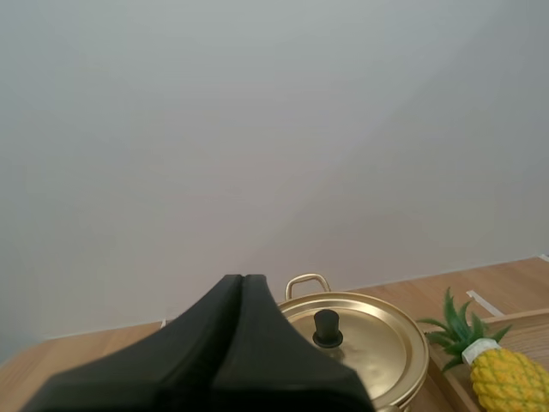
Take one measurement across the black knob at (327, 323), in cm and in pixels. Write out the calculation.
Physical size: about 3.3 cm
Edge pixels: (327, 310), (327, 348)
Apparent size = 348 - 310 = 38 px
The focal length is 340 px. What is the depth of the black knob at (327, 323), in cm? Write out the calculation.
Distance = focal length * physical size / apparent size = 340 * 3.3 / 38 = 29.5 cm
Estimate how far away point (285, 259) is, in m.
0.51
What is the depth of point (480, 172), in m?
0.50
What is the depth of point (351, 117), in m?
0.46
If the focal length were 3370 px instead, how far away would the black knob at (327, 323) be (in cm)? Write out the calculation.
Distance = focal length * physical size / apparent size = 3370 * 3.3 / 38 = 292.7 cm
